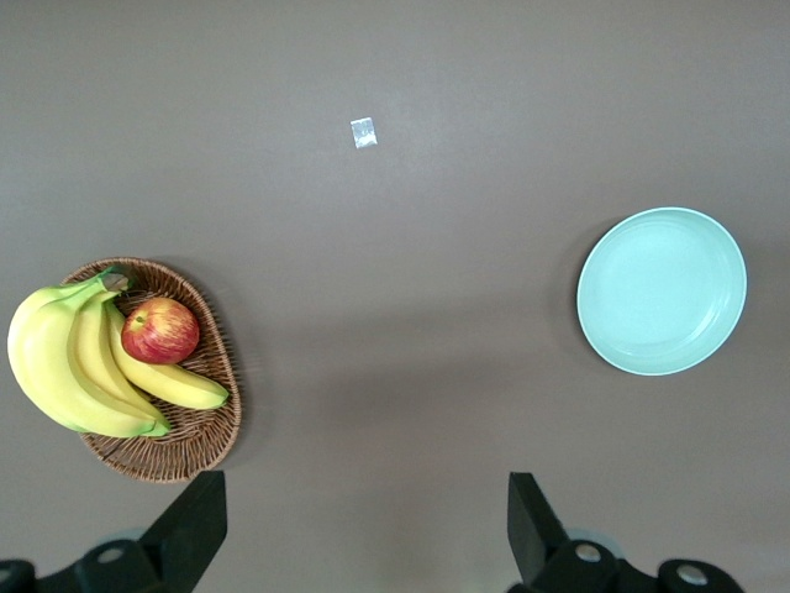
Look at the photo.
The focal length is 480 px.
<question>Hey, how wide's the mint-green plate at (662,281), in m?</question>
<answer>0.193</answer>
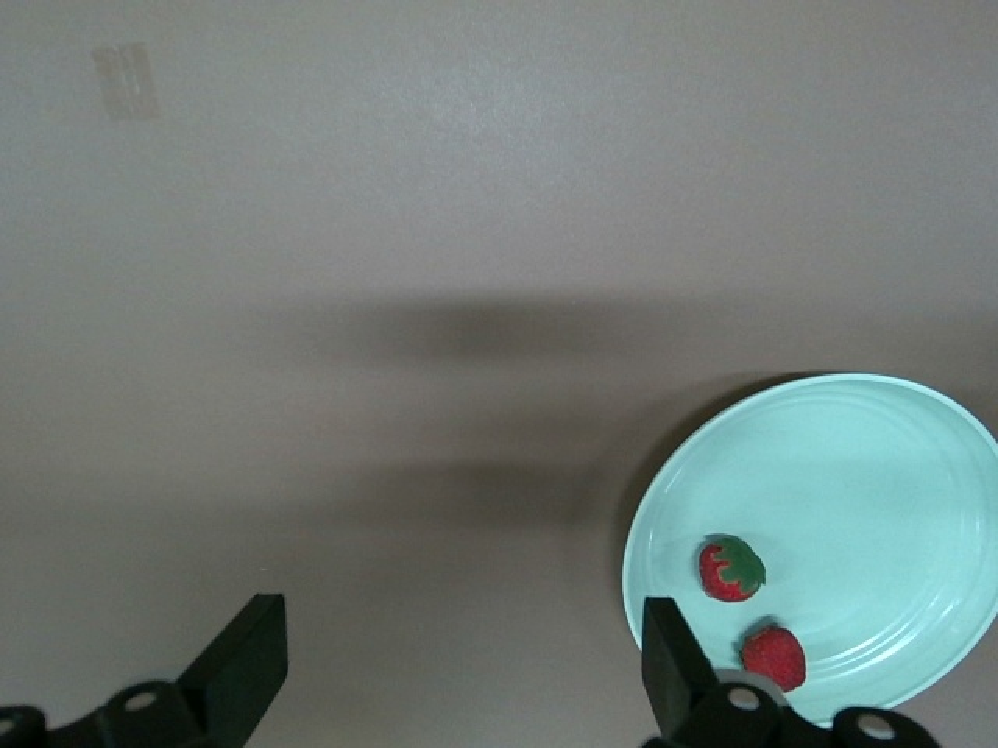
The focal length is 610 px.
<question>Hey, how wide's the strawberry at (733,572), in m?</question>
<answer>0.031</answer>
